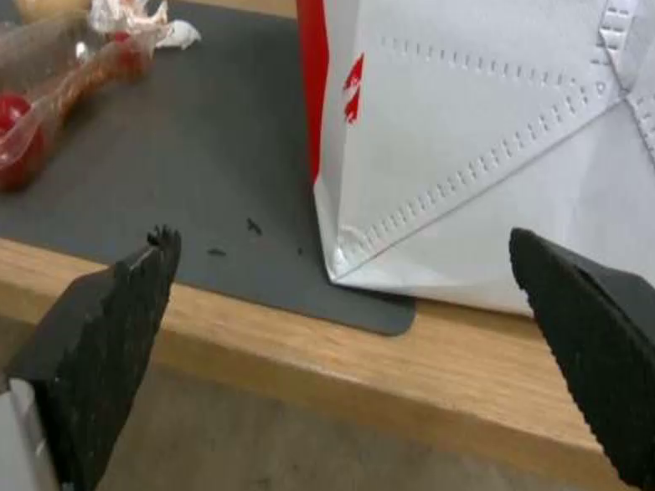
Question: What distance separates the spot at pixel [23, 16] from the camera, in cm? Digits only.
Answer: 40.7

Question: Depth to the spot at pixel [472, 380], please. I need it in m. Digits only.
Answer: 0.197

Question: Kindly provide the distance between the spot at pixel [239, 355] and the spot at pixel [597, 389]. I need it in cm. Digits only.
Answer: 14.9

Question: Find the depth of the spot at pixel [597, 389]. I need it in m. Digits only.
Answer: 0.091

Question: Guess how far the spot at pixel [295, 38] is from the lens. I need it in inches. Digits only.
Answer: 18.5

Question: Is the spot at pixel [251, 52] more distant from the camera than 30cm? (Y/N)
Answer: Y

